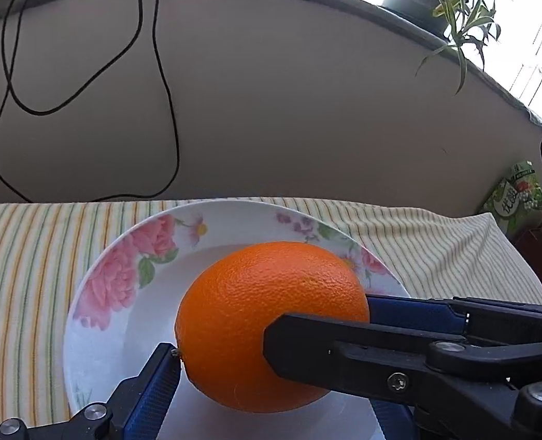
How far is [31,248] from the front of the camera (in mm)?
154

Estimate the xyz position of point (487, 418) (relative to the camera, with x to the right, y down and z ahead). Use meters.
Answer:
(0.038, 0.033, 0.038)

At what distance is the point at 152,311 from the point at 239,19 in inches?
12.48

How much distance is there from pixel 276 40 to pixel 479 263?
1.086 feet

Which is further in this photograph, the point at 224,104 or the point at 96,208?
the point at 224,104

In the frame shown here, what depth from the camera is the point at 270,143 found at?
43.4 centimetres

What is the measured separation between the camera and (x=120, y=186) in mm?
401

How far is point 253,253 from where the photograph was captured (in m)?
0.110

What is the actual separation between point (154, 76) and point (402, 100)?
0.349 metres

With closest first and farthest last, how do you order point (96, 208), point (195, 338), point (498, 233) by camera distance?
point (195, 338) < point (96, 208) < point (498, 233)

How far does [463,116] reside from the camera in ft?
1.589

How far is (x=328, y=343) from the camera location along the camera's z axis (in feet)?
0.239

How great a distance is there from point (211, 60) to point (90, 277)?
0.972ft

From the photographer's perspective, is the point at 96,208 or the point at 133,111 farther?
the point at 133,111

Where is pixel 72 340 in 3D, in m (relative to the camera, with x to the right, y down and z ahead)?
(-0.076, 0.043, 0.098)

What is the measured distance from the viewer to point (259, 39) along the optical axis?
32.8 centimetres

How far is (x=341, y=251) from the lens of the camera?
18.6 centimetres

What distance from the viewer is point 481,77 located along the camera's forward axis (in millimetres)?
430

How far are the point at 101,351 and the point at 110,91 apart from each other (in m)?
0.312

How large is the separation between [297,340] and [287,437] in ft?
0.238

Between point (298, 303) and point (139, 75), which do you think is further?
point (139, 75)

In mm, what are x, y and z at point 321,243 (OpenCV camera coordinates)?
(30, 14, 189)

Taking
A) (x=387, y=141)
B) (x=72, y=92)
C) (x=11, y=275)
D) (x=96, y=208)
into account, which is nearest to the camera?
(x=11, y=275)
